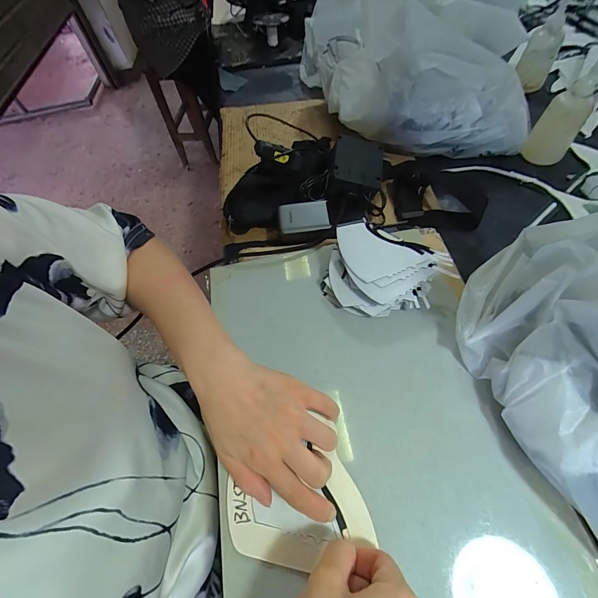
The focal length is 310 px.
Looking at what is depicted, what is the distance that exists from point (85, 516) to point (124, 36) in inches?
106.45

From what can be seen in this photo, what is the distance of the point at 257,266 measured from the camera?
0.401 metres

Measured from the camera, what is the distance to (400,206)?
1.633ft

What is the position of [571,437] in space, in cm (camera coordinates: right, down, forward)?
(20.1, 10.2, 22.6)

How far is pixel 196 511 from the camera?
0.318m

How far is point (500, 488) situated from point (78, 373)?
33.7 centimetres

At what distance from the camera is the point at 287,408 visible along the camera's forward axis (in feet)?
0.825

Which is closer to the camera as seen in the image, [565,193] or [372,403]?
[372,403]

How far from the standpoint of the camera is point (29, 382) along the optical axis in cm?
18.3

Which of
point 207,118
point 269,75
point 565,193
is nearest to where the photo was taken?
point 565,193

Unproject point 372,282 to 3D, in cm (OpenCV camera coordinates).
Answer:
(7.8, -1.7, 32.6)

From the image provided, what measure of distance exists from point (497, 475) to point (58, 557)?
12.42 inches

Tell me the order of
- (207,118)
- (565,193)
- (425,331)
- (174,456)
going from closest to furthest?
1. (174,456)
2. (425,331)
3. (565,193)
4. (207,118)

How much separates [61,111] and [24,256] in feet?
8.463

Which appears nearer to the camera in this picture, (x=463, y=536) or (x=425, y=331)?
(x=463, y=536)

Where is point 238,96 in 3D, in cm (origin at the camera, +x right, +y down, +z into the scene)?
(-14.2, -47.9, 72.8)

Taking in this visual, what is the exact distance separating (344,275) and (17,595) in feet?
1.070

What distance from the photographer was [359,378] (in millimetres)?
317

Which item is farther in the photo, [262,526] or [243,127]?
[243,127]

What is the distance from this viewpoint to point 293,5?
2.368 ft

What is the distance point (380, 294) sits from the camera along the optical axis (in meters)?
0.326

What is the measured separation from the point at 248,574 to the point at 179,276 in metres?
0.265

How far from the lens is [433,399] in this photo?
300 mm
